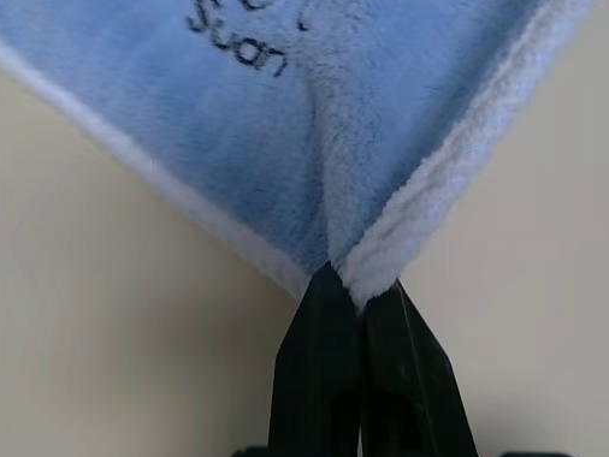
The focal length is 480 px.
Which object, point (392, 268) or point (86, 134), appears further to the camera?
point (86, 134)

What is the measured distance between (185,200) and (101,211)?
4.3 centimetres

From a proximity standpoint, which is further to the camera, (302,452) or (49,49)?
(49,49)

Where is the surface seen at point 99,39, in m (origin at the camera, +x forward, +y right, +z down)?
(0.148, -0.065, -0.060)

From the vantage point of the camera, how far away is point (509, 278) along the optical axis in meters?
0.145

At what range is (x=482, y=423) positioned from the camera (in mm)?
140

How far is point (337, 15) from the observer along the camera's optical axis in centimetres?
13.4

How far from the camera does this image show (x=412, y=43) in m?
0.129

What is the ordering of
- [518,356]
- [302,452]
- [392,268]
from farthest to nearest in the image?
[518,356]
[392,268]
[302,452]

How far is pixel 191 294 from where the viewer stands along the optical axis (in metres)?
0.155

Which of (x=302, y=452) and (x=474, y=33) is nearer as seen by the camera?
(x=302, y=452)

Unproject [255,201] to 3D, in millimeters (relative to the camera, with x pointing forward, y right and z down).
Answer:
(134, -14, -8)

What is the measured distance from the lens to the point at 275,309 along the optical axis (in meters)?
0.150

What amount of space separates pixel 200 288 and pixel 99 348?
0.040 m

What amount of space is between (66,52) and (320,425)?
0.141 meters

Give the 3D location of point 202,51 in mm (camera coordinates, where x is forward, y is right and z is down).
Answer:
(143, -31, -54)

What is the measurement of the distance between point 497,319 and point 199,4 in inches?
5.23

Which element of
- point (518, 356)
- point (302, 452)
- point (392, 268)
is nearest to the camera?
point (302, 452)

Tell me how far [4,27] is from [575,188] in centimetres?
19.1

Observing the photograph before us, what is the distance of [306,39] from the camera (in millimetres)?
137

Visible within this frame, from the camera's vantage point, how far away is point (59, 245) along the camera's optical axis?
163 millimetres

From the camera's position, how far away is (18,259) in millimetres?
164

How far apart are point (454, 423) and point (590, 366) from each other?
9.5 centimetres
